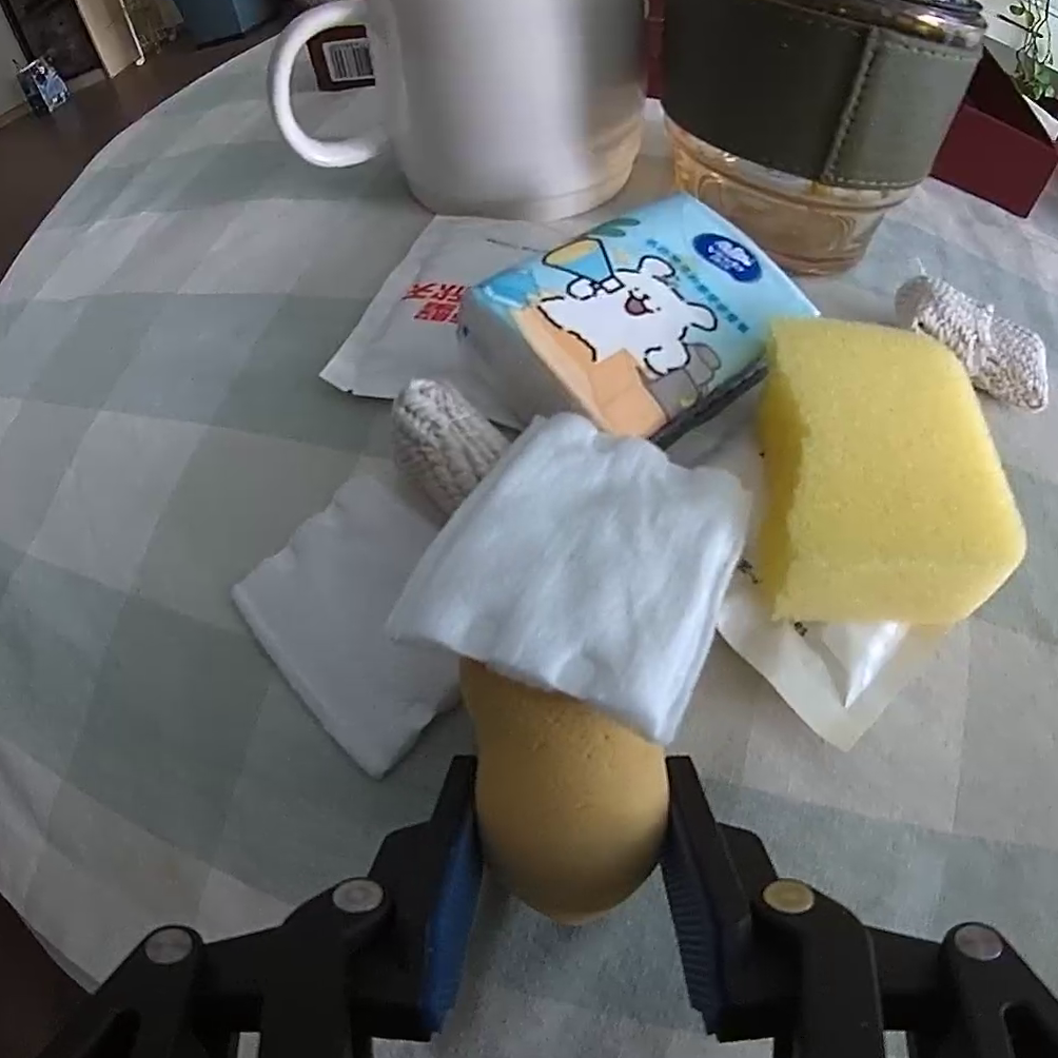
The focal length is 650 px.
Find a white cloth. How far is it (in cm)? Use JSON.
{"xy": [581, 570], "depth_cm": 10.6}
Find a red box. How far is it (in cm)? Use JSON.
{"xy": [997, 152], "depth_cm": 17.6}
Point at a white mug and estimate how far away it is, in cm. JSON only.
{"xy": [552, 118], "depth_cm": 14.5}
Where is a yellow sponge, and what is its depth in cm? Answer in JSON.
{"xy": [892, 513], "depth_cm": 10.9}
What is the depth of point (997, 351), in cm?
14.7
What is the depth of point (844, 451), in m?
0.114
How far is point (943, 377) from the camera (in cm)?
12.2
